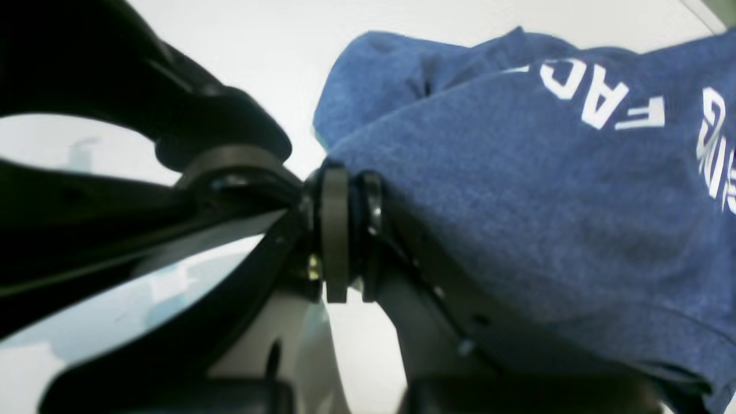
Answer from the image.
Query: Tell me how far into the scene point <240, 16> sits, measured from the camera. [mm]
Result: About 211 millimeters.
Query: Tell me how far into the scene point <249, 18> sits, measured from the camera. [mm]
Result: About 211 millimeters.
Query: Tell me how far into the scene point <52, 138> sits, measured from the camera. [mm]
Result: About 175 millimeters.
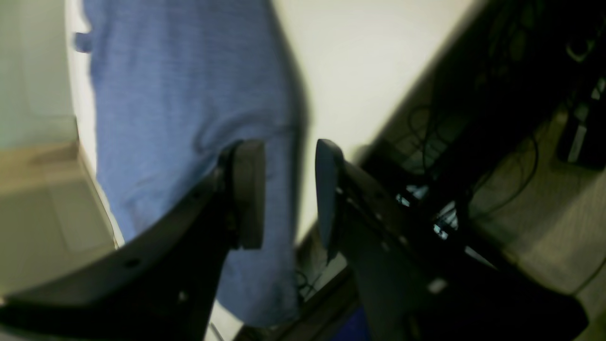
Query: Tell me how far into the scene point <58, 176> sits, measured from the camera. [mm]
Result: About 729 millimeters.
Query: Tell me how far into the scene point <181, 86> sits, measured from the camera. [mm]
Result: About 306 millimeters.
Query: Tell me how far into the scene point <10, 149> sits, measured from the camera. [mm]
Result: About 711 millimeters.
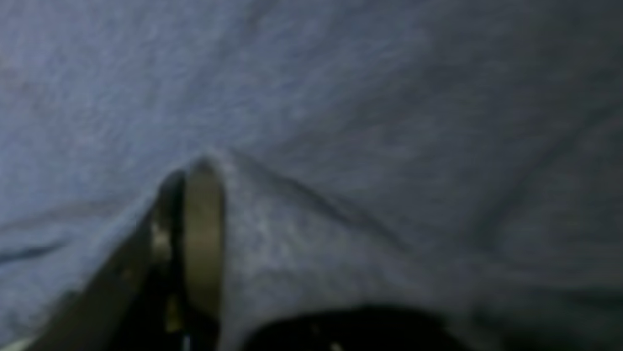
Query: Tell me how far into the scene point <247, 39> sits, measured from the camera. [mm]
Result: About 171 millimeters.
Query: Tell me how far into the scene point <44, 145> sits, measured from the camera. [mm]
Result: About 219 millimeters.
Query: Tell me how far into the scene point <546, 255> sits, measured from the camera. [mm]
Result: About 124 millimeters.
